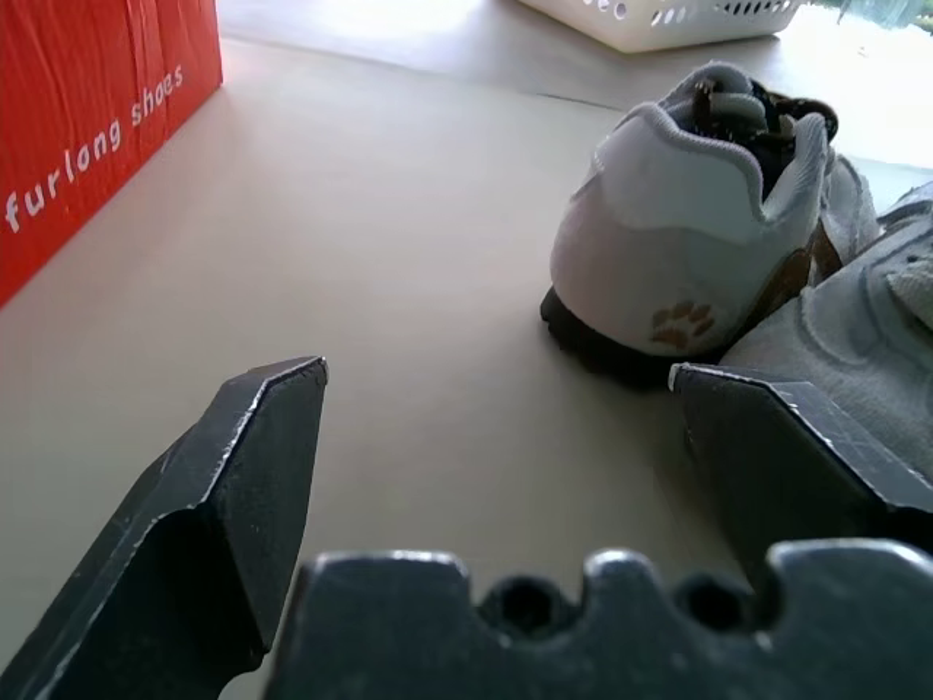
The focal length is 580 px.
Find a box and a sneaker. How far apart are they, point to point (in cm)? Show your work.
Box: at (102, 76), depth ≈ 18.7 cm
Sneaker: at (717, 204), depth ≈ 13.5 cm
Difference across the image ≈ 18.7 cm
Depth difference = 18.7 - 13.5 = 5.2 cm
Straight-line distance = sqrt(difference across the image^2 + depth difference^2) = sqrt(18.7^2 + 5.2^2) = 19.4 cm
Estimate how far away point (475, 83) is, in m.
0.328
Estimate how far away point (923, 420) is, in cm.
11.5
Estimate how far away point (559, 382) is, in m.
0.170
